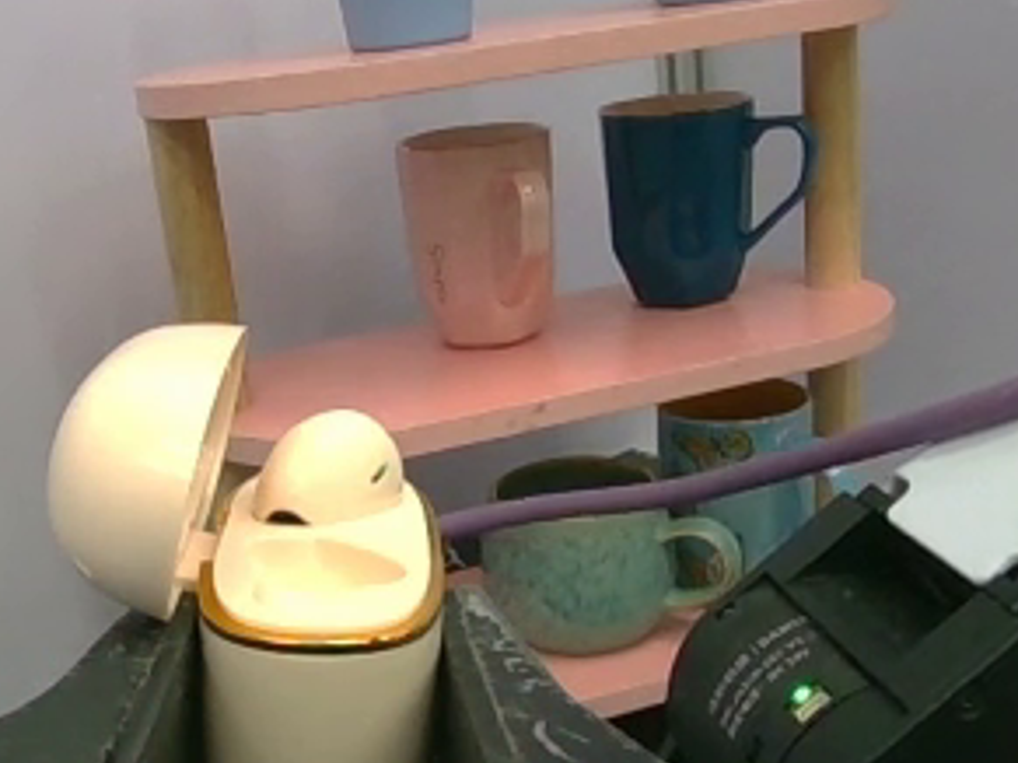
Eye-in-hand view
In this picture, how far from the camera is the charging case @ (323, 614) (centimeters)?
11.6
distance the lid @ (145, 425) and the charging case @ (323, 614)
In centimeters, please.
2.8
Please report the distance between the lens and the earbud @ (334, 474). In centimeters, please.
12.4
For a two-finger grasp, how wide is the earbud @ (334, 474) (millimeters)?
14
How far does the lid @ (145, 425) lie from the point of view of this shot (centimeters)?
13.0
